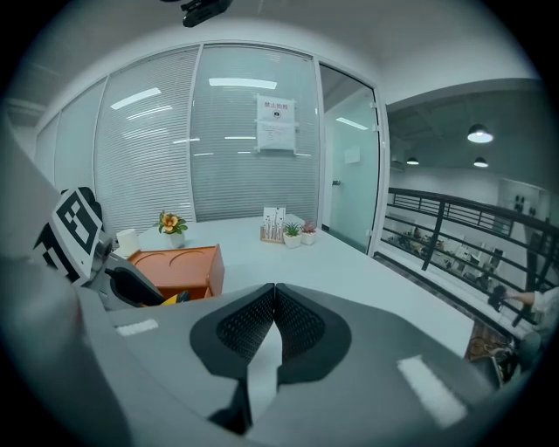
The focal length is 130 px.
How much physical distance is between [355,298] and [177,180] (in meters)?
1.183

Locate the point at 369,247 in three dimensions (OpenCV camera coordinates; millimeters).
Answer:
(1252, 365, 1601)

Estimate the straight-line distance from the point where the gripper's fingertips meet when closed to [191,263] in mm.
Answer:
225

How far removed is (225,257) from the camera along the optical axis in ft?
1.258

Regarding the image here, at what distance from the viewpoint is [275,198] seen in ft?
3.503

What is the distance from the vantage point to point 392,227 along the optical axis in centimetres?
155.3

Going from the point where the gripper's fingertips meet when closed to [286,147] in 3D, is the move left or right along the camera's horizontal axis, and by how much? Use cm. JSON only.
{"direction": "right", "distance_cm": 6.8}

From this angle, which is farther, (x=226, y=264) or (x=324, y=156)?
(x=324, y=156)

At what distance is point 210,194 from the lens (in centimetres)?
92.6

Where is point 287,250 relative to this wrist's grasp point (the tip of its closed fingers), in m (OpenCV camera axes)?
(0.038, 0.044, 0.326)

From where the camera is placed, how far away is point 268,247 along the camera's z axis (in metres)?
0.454

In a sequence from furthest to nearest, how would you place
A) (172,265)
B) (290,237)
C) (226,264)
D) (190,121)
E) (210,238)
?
(190,121) > (210,238) > (290,237) > (226,264) > (172,265)

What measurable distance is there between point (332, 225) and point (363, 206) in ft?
2.318

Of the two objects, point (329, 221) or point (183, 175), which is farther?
point (329, 221)

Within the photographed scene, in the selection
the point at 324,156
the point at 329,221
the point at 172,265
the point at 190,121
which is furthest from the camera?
the point at 329,221

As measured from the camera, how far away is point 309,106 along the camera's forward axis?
91.5cm

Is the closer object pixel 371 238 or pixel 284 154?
pixel 284 154

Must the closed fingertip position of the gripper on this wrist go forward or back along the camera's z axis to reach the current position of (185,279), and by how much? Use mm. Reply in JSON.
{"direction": "forward", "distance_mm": 86}

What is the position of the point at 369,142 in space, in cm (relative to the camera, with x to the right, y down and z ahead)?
(116.0, -100.5, 135.1)

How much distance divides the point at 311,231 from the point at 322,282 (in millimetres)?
209

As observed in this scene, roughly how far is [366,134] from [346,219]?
125.2cm

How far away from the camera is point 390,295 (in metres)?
0.205

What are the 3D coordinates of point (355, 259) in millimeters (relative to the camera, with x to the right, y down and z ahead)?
(226, 114, 350)

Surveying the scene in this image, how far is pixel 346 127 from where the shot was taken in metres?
1.592

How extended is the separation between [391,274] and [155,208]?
1.404m

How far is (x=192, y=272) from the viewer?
213 mm

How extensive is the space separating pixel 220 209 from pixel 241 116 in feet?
2.400
